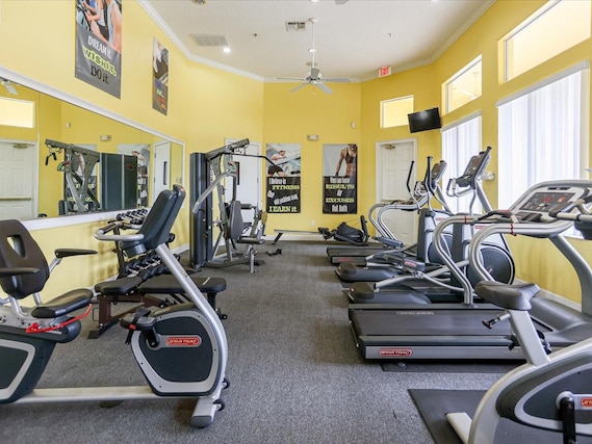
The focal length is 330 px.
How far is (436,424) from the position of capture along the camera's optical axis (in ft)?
5.34

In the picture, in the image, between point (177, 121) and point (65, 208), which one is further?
point (177, 121)

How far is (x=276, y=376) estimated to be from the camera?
6.82 ft

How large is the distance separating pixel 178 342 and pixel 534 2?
16.2 feet

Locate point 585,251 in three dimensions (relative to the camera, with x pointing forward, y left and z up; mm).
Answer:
(2951, -2622, -264)

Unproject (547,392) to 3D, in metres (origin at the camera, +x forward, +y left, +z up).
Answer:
(1.31, -1.01, -0.68)

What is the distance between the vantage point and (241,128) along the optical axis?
7514 mm

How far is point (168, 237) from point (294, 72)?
22.3ft

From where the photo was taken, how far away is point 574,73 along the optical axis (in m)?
3.12

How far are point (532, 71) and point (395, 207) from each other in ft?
7.23

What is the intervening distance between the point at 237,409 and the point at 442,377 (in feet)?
4.16

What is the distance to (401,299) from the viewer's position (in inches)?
125

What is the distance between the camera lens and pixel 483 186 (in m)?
4.80

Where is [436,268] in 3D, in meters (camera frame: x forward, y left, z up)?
(4.28, -1.84, -0.61)

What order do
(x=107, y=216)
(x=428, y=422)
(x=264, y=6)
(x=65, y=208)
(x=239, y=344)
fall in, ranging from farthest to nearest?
(x=264, y=6) → (x=107, y=216) → (x=65, y=208) → (x=239, y=344) → (x=428, y=422)

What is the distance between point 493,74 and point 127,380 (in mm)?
5435

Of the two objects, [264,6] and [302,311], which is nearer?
[302,311]

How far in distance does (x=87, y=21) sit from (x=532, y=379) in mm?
4623

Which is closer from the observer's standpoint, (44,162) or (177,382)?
(177,382)

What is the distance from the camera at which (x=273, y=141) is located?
7942mm

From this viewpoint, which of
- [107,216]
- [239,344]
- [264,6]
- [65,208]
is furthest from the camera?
[264,6]

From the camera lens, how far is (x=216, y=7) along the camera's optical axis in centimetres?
485

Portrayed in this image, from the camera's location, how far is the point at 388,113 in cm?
750
